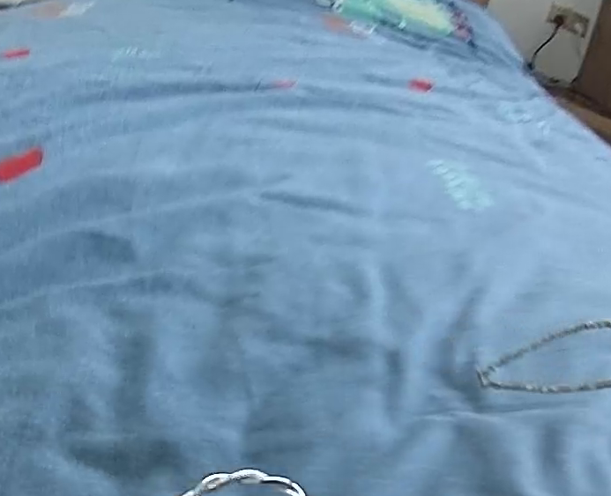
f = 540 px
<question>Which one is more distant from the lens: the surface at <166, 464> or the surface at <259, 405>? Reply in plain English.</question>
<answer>My answer is the surface at <259, 405>.</answer>
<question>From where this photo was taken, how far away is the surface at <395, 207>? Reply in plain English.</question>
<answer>Roughly 0.380 meters.</answer>
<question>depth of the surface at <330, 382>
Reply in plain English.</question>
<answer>Depth: 0.228 meters.</answer>
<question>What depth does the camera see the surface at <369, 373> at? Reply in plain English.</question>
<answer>Roughly 0.238 meters.</answer>
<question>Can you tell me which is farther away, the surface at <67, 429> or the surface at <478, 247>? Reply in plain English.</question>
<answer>The surface at <478, 247> is further away.</answer>
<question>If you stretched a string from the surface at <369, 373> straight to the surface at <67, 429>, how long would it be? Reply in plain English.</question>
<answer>I get 0.132 meters.</answer>
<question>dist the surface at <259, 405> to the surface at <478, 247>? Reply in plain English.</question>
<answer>Straight line: 0.215 meters.</answer>
